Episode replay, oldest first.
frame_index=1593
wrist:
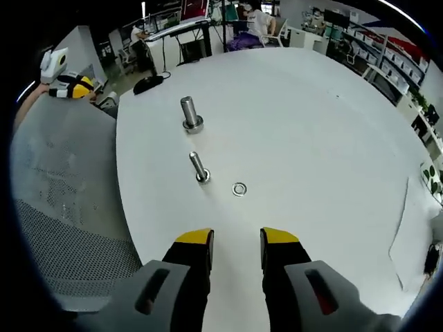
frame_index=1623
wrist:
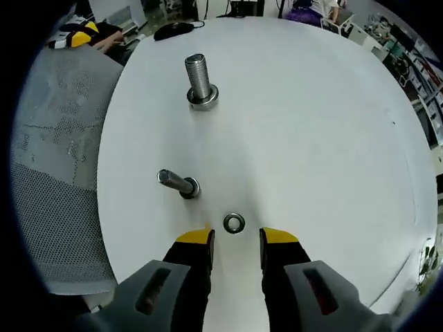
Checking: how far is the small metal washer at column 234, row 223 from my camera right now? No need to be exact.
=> 13 cm.
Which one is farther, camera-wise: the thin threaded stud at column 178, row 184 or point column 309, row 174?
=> Point column 309, row 174.
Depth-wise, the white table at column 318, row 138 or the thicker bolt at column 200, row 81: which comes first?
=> The thicker bolt.
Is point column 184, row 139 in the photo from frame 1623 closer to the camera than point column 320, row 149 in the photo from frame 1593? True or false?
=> True.
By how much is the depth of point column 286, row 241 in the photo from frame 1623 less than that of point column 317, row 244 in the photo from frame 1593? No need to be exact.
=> 7 cm.
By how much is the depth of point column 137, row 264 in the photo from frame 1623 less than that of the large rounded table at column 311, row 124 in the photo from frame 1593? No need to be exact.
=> 14 cm.
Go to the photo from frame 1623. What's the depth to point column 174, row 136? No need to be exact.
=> 15 cm.
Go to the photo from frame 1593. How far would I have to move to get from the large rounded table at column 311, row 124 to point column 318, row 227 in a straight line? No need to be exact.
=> 20 cm.
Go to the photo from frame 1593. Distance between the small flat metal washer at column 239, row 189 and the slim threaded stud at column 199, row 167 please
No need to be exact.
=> 6 cm.
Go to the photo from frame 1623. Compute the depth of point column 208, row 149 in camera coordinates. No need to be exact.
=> 15 cm.
